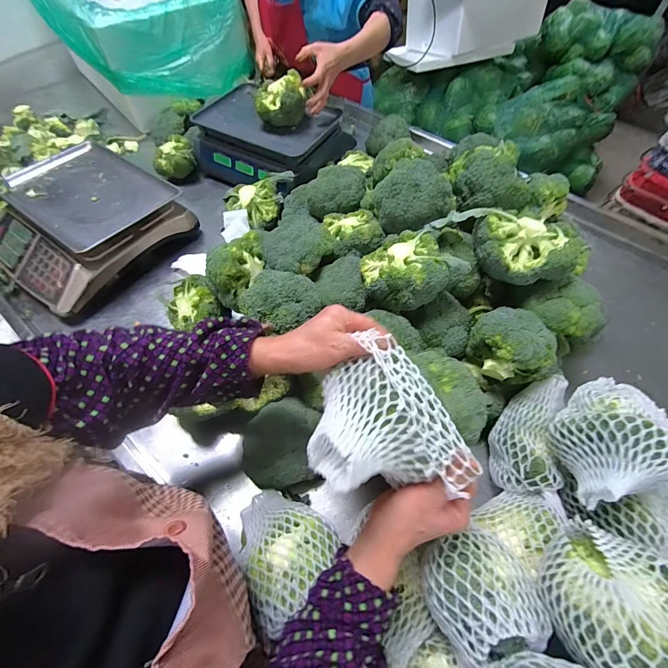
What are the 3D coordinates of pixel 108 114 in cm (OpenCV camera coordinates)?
(-69.4, -67.5, 102.7)

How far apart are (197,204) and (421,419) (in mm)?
835

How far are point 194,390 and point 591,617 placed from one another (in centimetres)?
42.8

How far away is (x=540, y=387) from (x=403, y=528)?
0.306 meters

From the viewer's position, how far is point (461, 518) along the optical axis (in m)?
0.314

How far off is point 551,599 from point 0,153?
1376 millimetres

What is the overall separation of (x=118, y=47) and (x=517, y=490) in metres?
1.303

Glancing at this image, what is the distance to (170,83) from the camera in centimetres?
93.4

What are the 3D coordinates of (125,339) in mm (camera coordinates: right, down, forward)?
(-212, 6, 341)

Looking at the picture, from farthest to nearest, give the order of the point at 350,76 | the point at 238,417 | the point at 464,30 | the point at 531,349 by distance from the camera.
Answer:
the point at 464,30
the point at 350,76
the point at 238,417
the point at 531,349

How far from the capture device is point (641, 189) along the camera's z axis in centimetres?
152.2

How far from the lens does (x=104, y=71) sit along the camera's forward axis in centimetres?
87.0

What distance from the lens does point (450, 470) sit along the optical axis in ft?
0.984

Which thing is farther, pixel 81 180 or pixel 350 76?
pixel 350 76

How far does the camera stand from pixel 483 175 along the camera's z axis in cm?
56.9

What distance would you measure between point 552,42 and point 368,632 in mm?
2647

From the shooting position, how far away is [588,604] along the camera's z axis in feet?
1.002

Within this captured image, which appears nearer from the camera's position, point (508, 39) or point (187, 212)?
point (187, 212)

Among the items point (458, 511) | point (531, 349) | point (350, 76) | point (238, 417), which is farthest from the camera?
point (350, 76)

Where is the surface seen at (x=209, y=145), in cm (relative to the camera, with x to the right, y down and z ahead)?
(-31.7, -48.2, 85.4)

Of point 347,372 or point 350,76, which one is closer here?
point 347,372

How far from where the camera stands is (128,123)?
1.068m

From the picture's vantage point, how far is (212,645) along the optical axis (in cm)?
22.8
